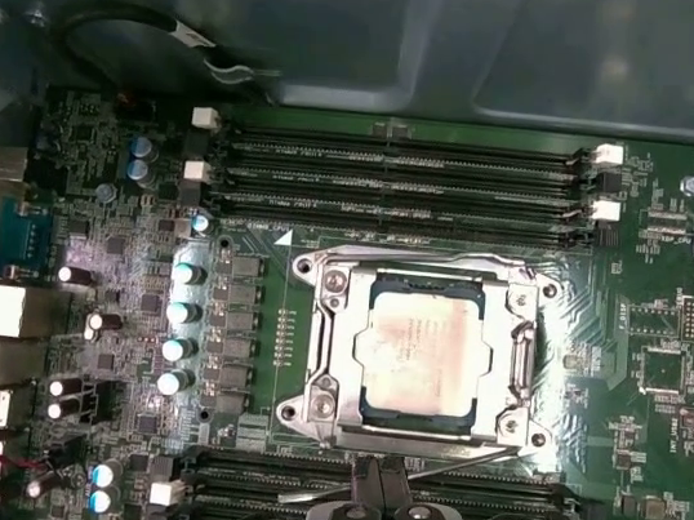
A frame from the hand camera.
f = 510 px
the green motherboard at x=103, y=260 camera distance: 20.1 centimeters
the cpu at x=423, y=347 z-depth: 18.7 centimeters
the metal-framed socket at x=323, y=377 camera depth: 19.2 centimeters
point-to-point distance point x=44, y=79–the green motherboard at x=103, y=260: 6.7 centimeters
point x=114, y=1 range from camera: 14.9 centimeters
point x=44, y=79 distance to camera: 17.4 centimeters
point x=293, y=223 depth: 20.0 centimeters
spatial distance the cpu at x=423, y=347 to the metal-framed socket at x=323, y=377: 3.9 centimeters
